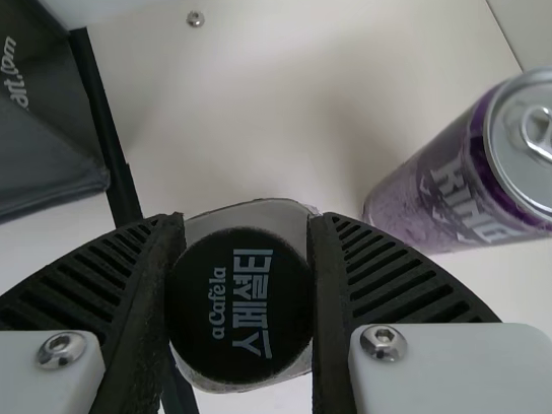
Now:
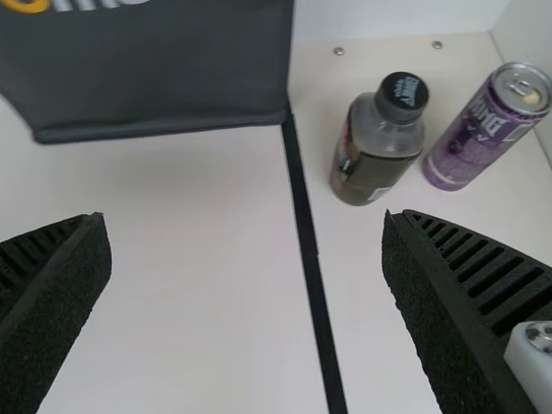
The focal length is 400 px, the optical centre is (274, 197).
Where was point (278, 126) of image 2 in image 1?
[102, 194]
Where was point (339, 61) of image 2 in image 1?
[196, 39]
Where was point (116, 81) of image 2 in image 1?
out of view
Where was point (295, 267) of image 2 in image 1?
out of view
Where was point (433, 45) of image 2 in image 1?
out of view
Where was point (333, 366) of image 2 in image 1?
out of view
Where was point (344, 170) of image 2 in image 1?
hidden
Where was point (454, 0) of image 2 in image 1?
out of view
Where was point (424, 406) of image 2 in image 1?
out of view
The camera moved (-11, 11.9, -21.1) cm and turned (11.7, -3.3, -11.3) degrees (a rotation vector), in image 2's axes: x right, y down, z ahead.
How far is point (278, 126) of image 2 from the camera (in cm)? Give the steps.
Same point in image 1: (102, 194)
Lens distortion: small
With the camera's turn undone = (102, 194) rotated by (-11.7, 3.3, 11.3) degrees = (123, 244)
Parallax in x = 123 − 278 = -155 px
Pixels from centre = 123 − 274 = -151 px
Depth = (focal length × move right − pixels from centre × move ahead) / parallax = (400 × (-11) − (-151) × (-21.1)) / (-155) = (-4400 − 3186.1) / (-155) = -7586.1 / (-155) = 48.9 cm
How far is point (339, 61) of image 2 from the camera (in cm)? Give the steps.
Same point in image 1: (196, 39)
Lens distortion: small
With the camera's turn undone = (196, 39) rotated by (-11.7, 3.3, 11.3) degrees = (246, 119)
Parallax in x = 246 − 339 = -93 px
Pixels from centre = 246 − 274 = -28 px
Depth = (focal length × move right − pixels from centre × move ahead) / parallax = (400 × (-11) − (-28) × (-21.1)) / (-93) = (-4400 − 590.8) / (-93) = -4990.8 / (-93) = 53.7 cm
